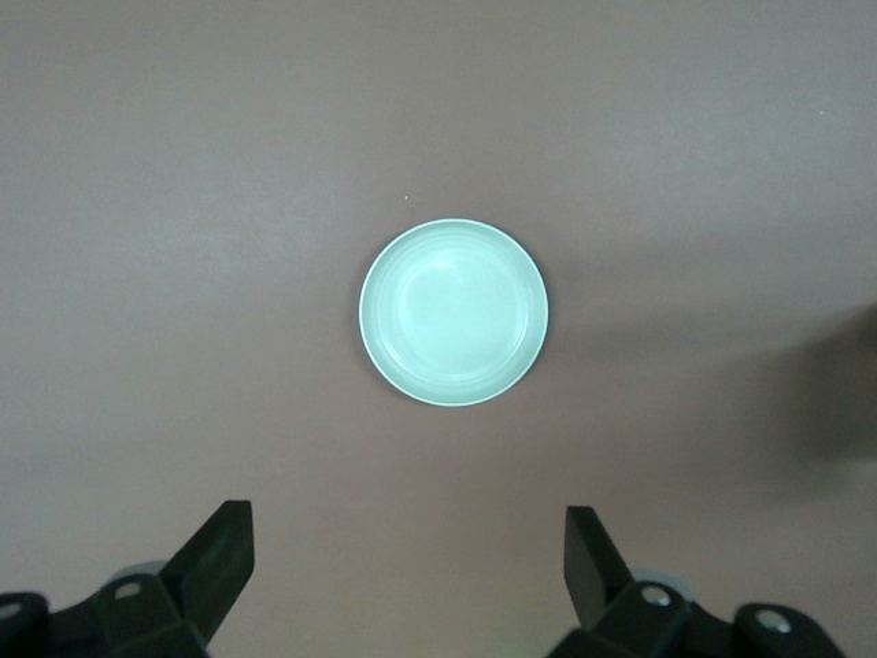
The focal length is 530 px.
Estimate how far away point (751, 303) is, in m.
0.532
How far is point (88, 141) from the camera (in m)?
0.523
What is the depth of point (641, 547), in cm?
58.4
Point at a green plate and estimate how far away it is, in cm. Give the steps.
Location: (455, 300)
Endpoints: (359, 312), (547, 312)
Size in pixels = 547 - 359 = 188 px
Real size ≈ 18.6 cm
Depth = focal length × real size / size in pixels = 530 × 18.6 / 188 = 52.4 cm
